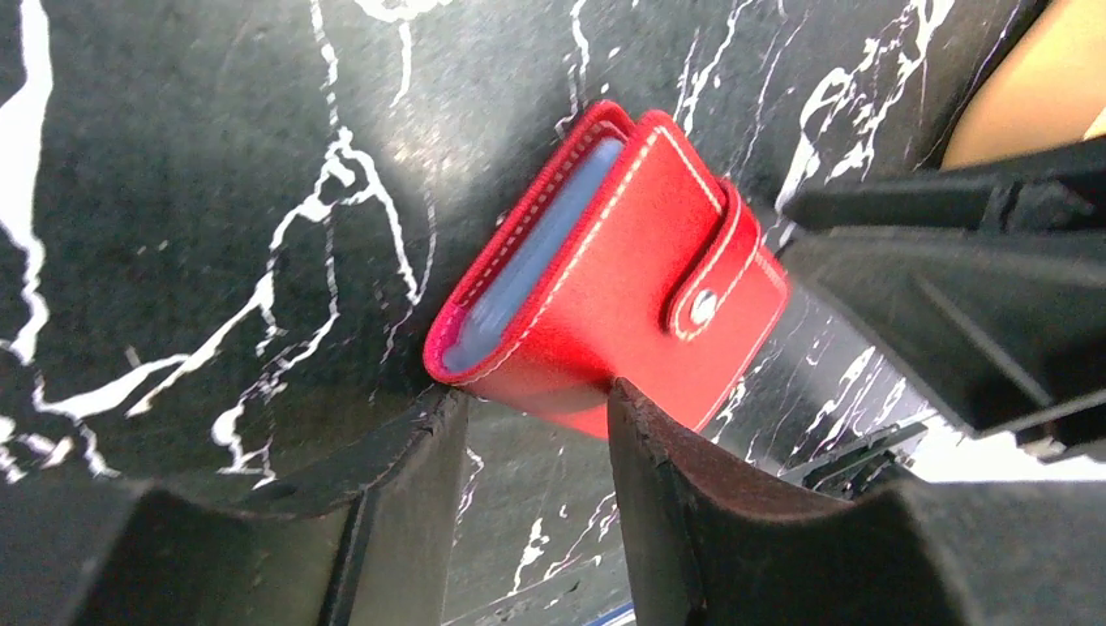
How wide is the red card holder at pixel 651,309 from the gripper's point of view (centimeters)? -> approximately 7.1 cm
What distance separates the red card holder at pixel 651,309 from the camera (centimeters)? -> approximately 14.1 cm
